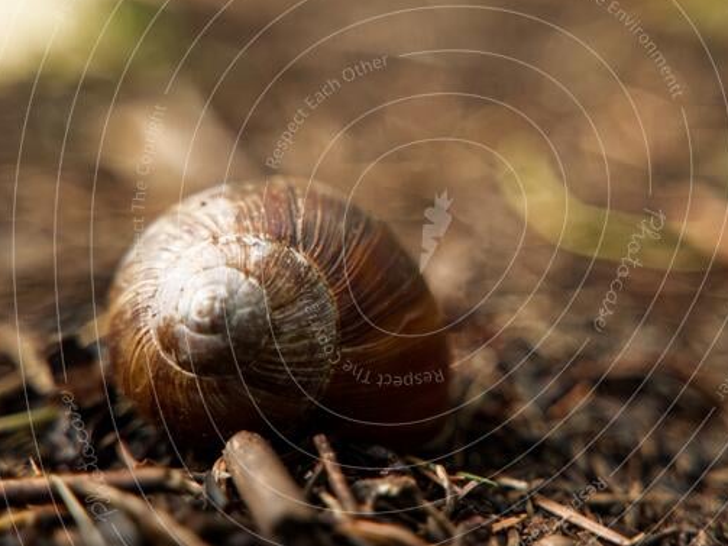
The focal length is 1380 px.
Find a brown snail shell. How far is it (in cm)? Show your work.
Location: (277, 320)
Opposite edges: (115, 288), (447, 355)
Span in the image = sqrt((447 - 115)^2 + (355 - 288)^2) = 339 px
Actual span: about 3.5 cm
Distance from the camera = focal length * actual span / span in the image = 1380 * 3.5 / 339 = 14.2 cm
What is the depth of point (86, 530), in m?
0.134
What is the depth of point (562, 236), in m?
0.208
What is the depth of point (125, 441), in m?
0.146
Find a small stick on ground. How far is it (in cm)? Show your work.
Location: (586, 523)
Opposite edges: (534, 500), (634, 543)
Span in the image = sqrt((634 - 534)^2 + (543 - 500)^2) = 109 px
Actual span: about 1.1 cm
Distance from the camera = focal length * actual span / span in the image = 1380 * 1.1 / 109 = 13.9 cm
